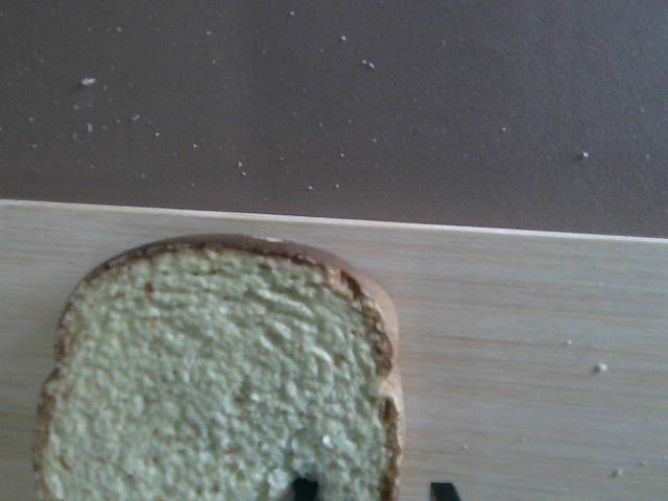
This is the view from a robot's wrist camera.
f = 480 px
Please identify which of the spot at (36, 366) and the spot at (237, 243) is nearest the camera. the spot at (237, 243)
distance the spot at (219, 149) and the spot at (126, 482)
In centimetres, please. 11 cm
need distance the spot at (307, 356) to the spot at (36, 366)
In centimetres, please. 10 cm
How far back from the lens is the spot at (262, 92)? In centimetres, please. 17 cm
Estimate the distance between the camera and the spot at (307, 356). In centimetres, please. 14 cm
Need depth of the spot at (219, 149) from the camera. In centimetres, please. 18 cm
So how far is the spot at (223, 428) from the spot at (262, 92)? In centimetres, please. 11 cm
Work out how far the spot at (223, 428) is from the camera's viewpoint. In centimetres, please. 14 cm
